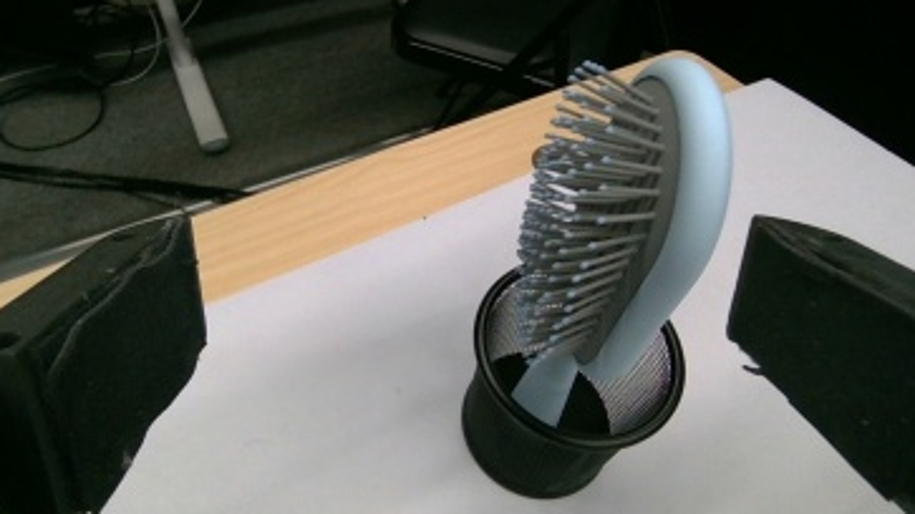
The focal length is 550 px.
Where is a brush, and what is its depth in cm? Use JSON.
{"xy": [626, 207], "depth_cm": 14.5}
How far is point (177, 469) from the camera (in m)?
0.288
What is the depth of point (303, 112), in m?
1.501
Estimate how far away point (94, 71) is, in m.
1.488
